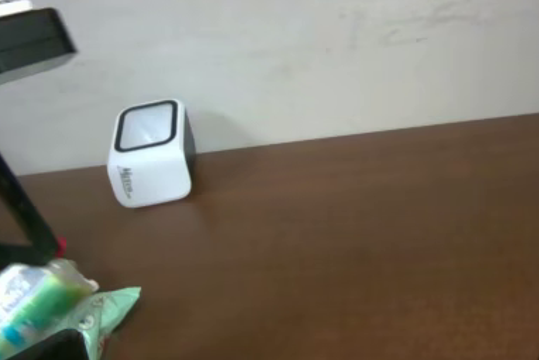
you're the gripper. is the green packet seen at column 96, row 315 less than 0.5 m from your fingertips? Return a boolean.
true
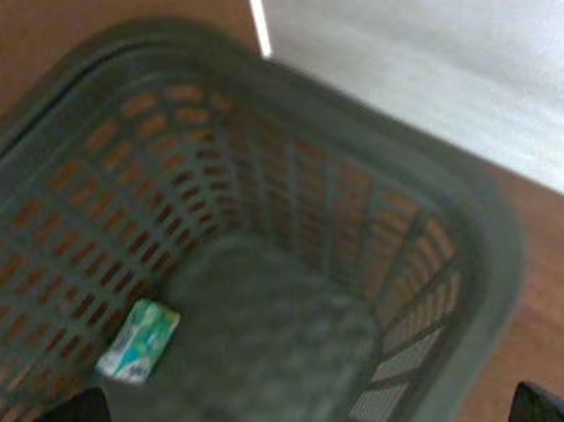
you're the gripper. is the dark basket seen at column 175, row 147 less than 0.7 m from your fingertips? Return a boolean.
true
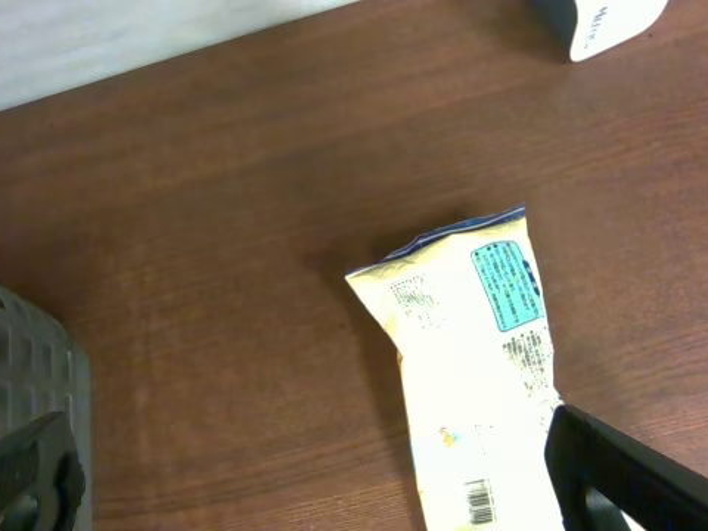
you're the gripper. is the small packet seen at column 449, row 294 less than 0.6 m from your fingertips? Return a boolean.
true
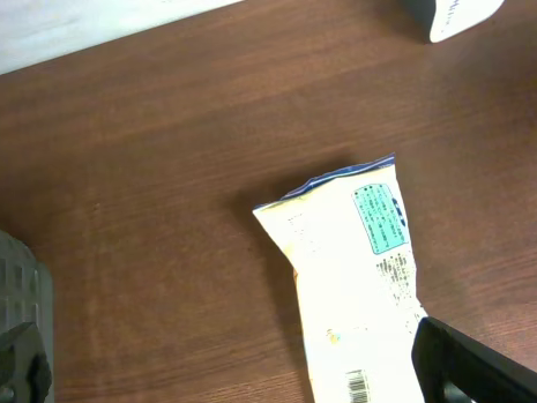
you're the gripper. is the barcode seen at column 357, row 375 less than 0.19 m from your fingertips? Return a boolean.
false
